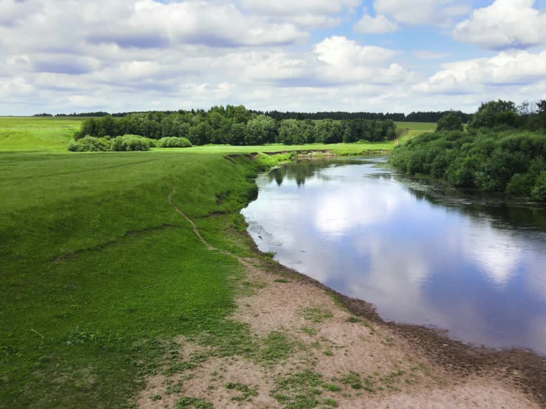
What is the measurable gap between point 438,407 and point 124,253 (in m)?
19.7

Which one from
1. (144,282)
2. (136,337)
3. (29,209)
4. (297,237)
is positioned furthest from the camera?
(297,237)

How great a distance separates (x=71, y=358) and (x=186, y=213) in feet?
80.8

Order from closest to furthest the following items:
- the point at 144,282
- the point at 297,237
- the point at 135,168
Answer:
the point at 144,282 < the point at 297,237 < the point at 135,168

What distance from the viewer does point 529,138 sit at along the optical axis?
201ft

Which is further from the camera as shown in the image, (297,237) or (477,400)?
(297,237)

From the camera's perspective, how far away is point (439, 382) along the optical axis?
1505 centimetres

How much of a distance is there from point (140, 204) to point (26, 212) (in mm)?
10248

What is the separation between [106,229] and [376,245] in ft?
71.3

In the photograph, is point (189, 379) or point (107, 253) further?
point (107, 253)

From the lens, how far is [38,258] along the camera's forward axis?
21.9 meters

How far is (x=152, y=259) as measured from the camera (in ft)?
84.7

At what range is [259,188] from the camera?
68728 mm

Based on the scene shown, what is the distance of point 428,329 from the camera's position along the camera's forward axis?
20095mm

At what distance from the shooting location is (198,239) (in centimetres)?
3237

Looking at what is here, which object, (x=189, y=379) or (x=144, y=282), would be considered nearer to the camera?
(x=189, y=379)

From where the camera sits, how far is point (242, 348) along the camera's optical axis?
16.3 m

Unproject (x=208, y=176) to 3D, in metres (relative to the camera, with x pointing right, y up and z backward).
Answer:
(-9.20, 3.94, -57.98)

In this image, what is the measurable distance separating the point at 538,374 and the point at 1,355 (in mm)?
20286

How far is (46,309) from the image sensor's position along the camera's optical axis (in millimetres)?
17720

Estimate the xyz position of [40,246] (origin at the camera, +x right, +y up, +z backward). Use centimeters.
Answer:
(-1327, -238, -2330)

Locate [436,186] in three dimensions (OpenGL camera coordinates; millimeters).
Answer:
(28839, 3259, -71033)

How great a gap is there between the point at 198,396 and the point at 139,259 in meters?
14.0
